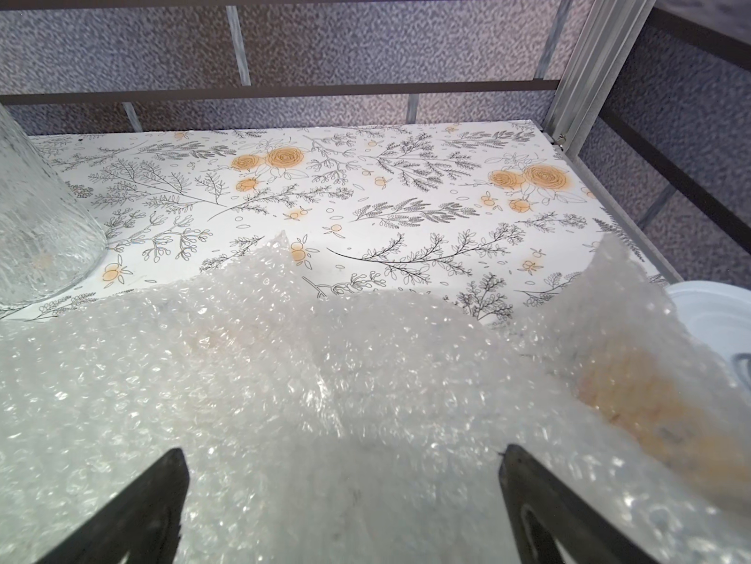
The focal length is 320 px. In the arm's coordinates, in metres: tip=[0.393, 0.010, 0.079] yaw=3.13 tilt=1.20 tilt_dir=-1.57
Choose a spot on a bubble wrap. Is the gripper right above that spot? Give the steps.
Bubble wrap: pixel (227, 380)
Spot straight below the gripper: (345, 507)
Gap right in the image ≈ -0.068 m
Gap up in the image ≈ 0.056 m
Image right, in the arm's axes = (cos(yaw), sin(yaw)) = (cos(3.13), sin(3.13)) = (-1.000, 0.012)
Image up, in the arm's axes = (-sin(yaw), cos(yaw)) = (-0.012, -1.000)
Move = gap right * image right + gap up * image up = -0.068 * (-1.000, 0.012) + 0.056 * (-0.012, -1.000) = (0.067, -0.057) m
Target = tip + move = (0.393, 0.010) + (0.067, -0.057) = (0.460, -0.047) m
Length of the move = sqrt(0.067^2 + (-0.057)^2) = 0.088 m
Lined up (within 0.02 m)? 0.088 >= 0.02, so no
